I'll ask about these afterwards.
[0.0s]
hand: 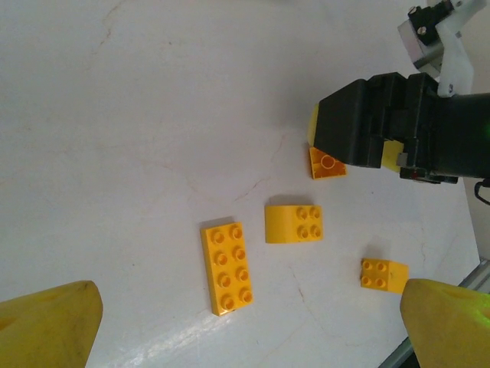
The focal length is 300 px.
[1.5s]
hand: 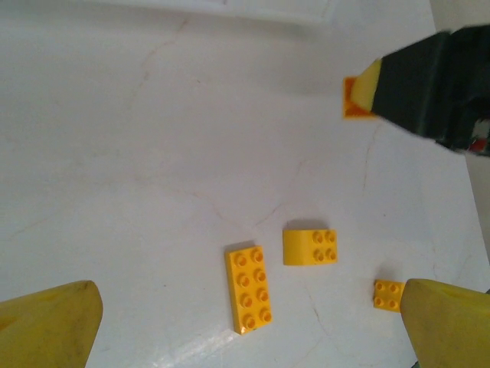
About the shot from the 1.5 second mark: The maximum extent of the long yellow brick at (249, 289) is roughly 6.2 cm.
